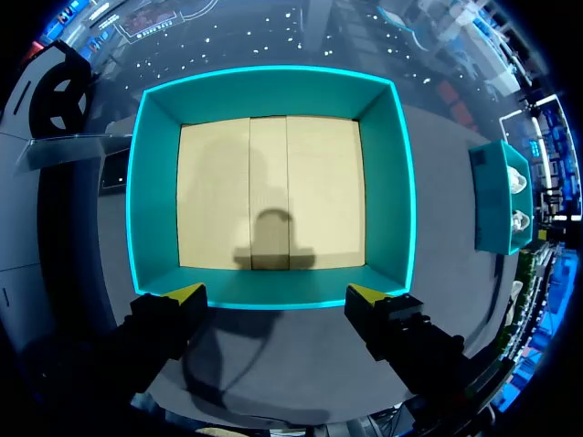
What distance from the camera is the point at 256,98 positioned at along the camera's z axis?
0.853 ft

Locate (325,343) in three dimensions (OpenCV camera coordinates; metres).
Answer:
(0.075, 0.266, 0.348)

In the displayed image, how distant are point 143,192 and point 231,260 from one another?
0.617 ft

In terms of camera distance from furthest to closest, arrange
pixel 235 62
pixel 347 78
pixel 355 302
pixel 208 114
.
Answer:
1. pixel 235 62
2. pixel 208 114
3. pixel 347 78
4. pixel 355 302

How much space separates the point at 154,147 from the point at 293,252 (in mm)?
295

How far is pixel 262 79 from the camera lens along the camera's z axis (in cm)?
21.6

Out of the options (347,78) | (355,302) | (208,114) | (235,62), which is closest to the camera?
(355,302)

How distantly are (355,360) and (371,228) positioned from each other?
32.7 cm

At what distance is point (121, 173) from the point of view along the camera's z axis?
0.31m

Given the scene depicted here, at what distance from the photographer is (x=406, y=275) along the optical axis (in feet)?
0.70

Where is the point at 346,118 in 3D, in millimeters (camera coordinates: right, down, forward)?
(110, -196, 334)

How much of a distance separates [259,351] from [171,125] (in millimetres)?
483

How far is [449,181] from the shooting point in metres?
0.36

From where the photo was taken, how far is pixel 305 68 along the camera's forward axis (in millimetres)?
198

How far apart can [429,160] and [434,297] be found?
1.121 ft

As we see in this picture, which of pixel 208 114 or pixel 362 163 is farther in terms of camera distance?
pixel 362 163

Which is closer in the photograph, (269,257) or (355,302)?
(355,302)

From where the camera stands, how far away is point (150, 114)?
0.20 meters

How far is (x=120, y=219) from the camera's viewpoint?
0.31 meters

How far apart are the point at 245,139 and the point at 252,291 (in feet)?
0.84

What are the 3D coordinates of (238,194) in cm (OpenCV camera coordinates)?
(-9.2, -4.2, 32.5)

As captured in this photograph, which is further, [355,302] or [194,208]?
[194,208]

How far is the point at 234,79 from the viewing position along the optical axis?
0.20 metres
